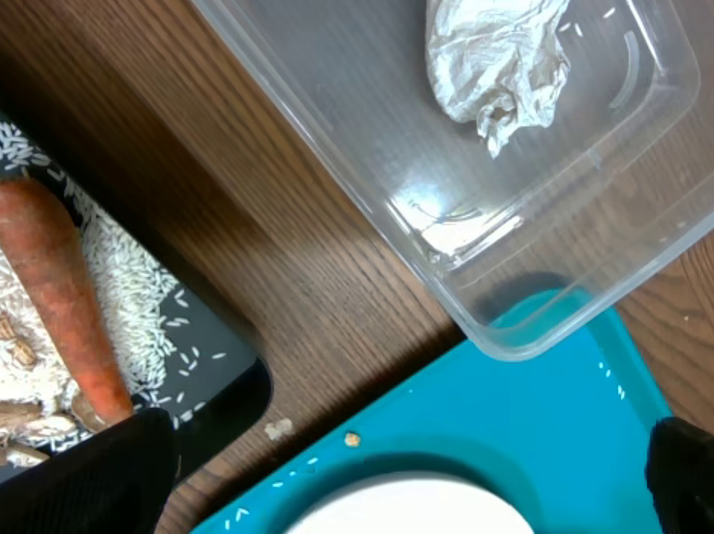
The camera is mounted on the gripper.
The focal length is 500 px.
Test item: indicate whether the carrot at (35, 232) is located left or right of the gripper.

left

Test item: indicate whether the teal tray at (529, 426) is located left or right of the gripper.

right

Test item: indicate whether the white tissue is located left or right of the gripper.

right

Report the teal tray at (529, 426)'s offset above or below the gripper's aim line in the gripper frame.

158 mm down

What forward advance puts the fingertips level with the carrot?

113 mm

